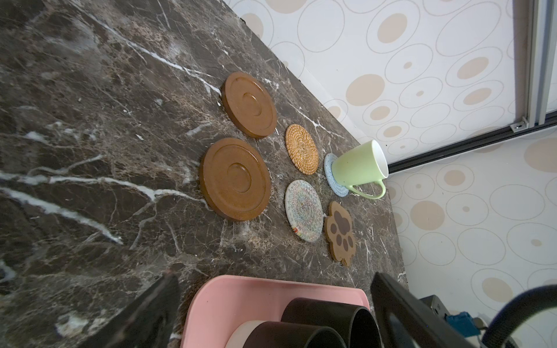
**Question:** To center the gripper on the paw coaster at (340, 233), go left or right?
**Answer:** Right.

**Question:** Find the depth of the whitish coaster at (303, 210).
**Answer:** 35.3 cm.

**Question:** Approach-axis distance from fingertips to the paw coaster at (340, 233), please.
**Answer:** 25.8 cm.

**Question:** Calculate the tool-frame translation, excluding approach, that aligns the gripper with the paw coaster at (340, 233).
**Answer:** Right 14.2 cm / down 20.6 cm.

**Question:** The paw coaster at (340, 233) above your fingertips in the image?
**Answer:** Yes.

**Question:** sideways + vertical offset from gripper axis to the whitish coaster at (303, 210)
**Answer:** Right 5.4 cm / down 12.6 cm.

